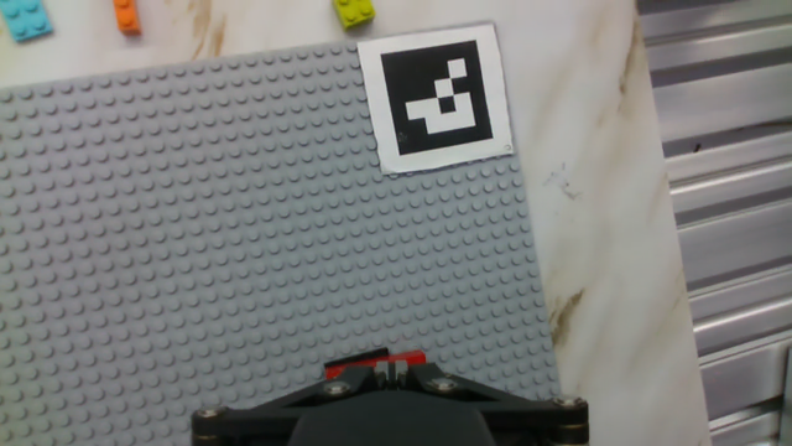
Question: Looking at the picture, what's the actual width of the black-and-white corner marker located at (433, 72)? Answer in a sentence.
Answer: The estimated width of the black-and-white corner marker located at (433, 72) is 71 mm.

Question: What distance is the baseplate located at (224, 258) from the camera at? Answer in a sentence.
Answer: Looking through the camera, the baseplate located at (224, 258) is about 261 mm away.

